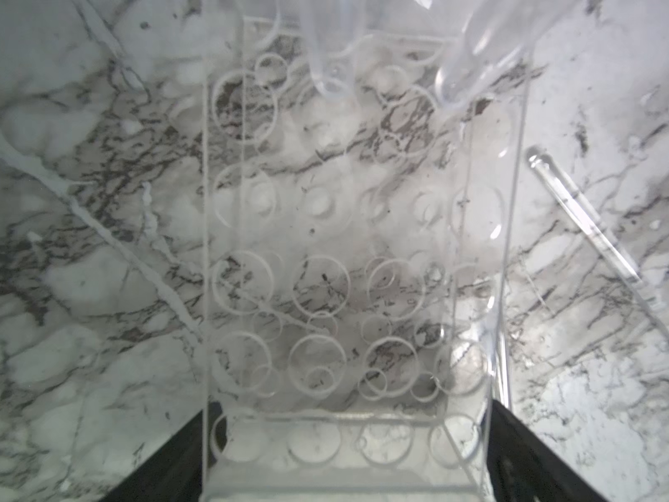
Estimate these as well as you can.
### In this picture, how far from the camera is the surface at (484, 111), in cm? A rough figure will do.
I'd estimate 10 cm.

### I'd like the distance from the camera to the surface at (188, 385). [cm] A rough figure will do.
About 11 cm.

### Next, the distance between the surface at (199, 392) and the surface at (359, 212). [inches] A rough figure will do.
Around 3 in.

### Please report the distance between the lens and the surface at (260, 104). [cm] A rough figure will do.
10 cm, roughly.

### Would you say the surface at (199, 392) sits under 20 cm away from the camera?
Yes

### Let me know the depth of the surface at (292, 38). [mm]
Depth: 95 mm.

